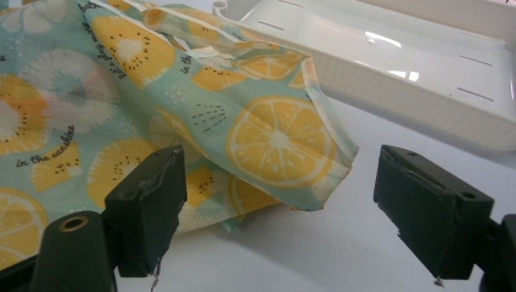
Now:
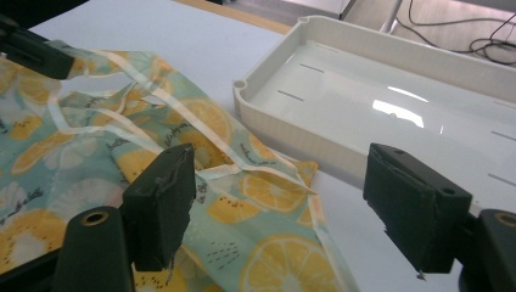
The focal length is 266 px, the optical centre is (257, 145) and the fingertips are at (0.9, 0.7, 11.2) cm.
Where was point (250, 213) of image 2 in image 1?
[237, 79]
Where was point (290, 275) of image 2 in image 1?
[278, 132]
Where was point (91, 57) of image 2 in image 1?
out of view
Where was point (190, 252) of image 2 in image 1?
[173, 117]
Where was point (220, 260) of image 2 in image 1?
[206, 123]
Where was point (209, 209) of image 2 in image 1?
[194, 78]
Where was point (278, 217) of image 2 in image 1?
[268, 82]
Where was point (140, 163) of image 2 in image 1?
[117, 32]
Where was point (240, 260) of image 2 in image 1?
[227, 123]
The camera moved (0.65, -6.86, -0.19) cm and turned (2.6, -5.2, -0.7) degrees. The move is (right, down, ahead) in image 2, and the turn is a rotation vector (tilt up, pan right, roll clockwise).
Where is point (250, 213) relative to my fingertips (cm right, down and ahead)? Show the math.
Same point in image 1: (237, 79)
Lens distortion: small
With the camera's turn undone = (237, 79) rotated by (-2.6, 5.2, 0.7) degrees = (262, 92)
Disparity in y = 92 − 213 = -121 px
Pixels from centre = 92 − 145 = -53 px
Depth = (focal length × move down − pixels from centre × move ahead) ÷ disparity = (266 × (-6.86) − (-53) × (-0.19)) ÷ (-121) = (-1824.76 − 10.07) ÷ (-121) = -1834.83 ÷ (-121) = 15.2 cm
Right of the camera = (x − centre x) × depth ÷ focal length = (250 − 257) × 15.2 ÷ 266 = -0.4 cm
Down from the camera = (y − centre y) × depth ÷ focal length = (213 − 145) × 15.2 ÷ 266 = 3.9 cm
From the fingertips = (right, down, depth) − fingertips = (-0.4, 3.9, 15.2) − (0.9, 0.7, 11.2) = (-1.3, 3.2, 4.0) cm
Would the fingertips close on that exact spot? no
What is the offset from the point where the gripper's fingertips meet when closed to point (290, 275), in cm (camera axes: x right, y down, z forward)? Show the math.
Same point in image 1: (278, 132)
Lens distortion: small
With the camera's turn undone = (278, 132) rotated by (-2.6, 5.2, 0.7) degrees = (303, 144)
Disparity in y = 144 − 275 = -131 px
Pixels from centre = 144 − 145 = -1 px
Depth = (focal length × move down − pixels from centre × move ahead) ÷ disparity = (266 × (-6.86) − (-1) × (-0.19)) ÷ (-131) = (-1824.76 − 0.19) ÷ (-131) = -1824.95 ÷ (-131) = 13.9 cm
Right of the camera = (x − centre x) × depth ÷ focal length = (290 − 257) × 13.9 ÷ 266 = 1.7 cm
Down from the camera = (y − centre y) × depth ÷ focal length = (275 − 145) × 13.9 ÷ 266 = 6.8 cm
From the fingertips = (right, down, depth) − fingertips = (1.7, 6.8, 13.9) − (0.9, 0.7, 11.2) = (0.8, 6.1, 2.7) cm
Would the fingertips close on that exact spot? no
